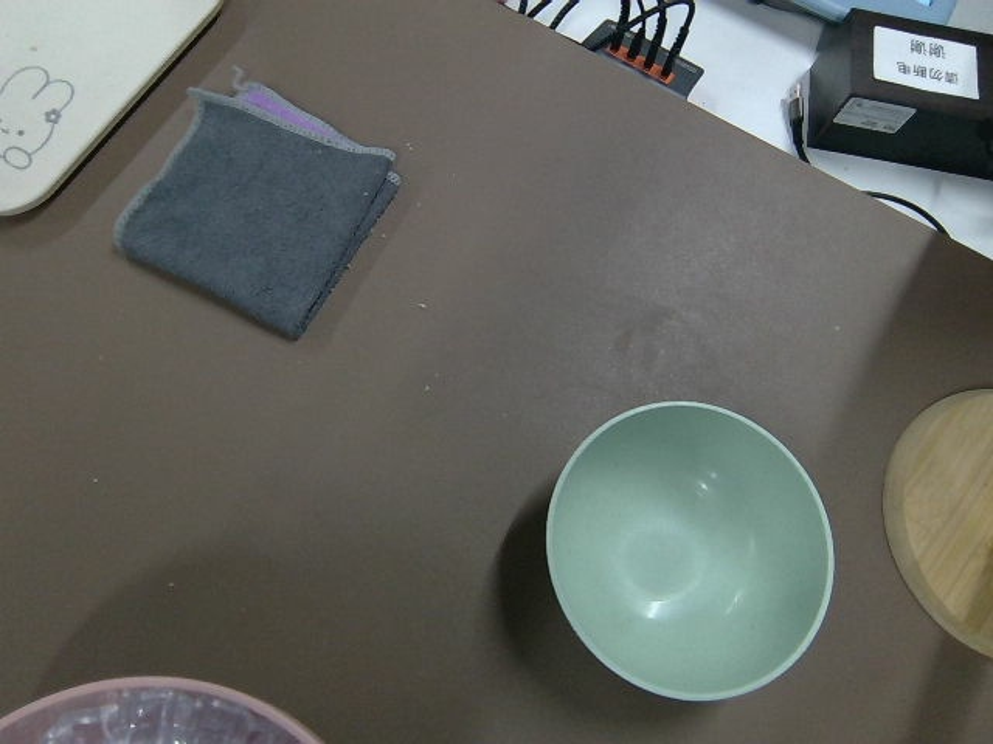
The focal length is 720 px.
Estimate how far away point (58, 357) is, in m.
0.395
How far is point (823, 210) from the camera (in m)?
0.453
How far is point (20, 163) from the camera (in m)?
0.425
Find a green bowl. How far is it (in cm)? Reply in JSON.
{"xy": [691, 554], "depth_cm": 37.5}
